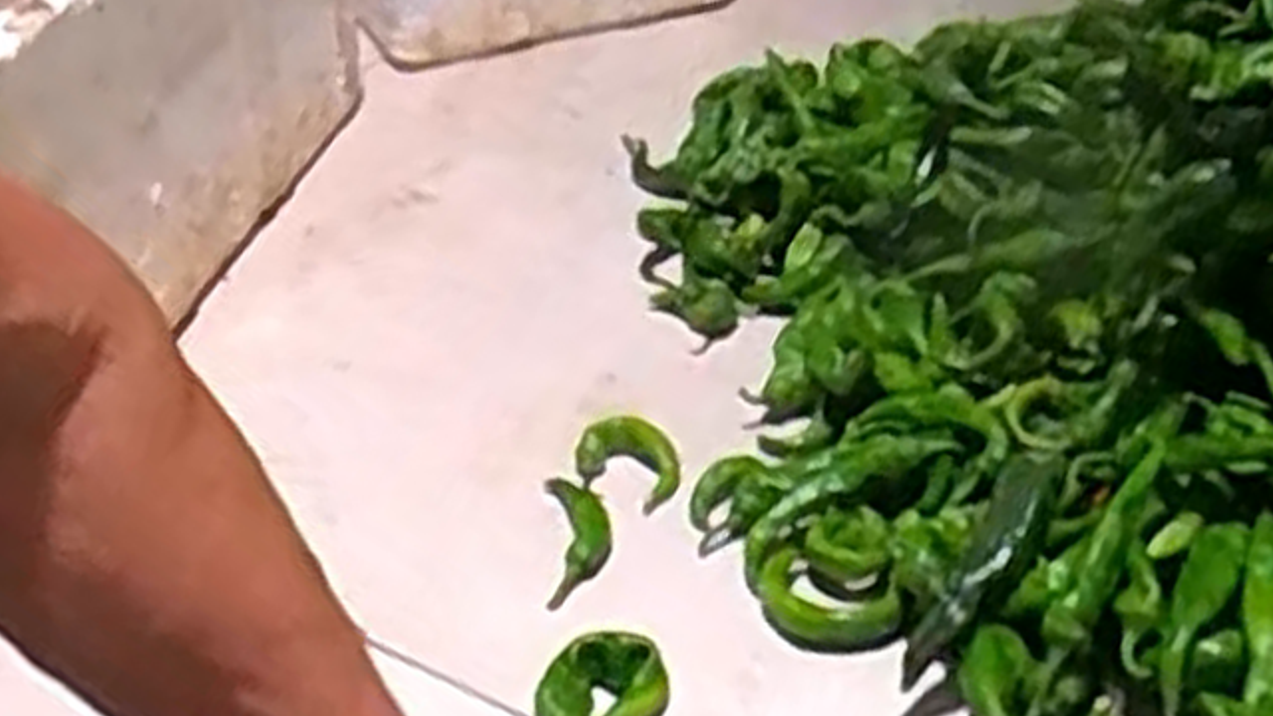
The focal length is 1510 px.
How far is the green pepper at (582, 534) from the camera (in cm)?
77.6
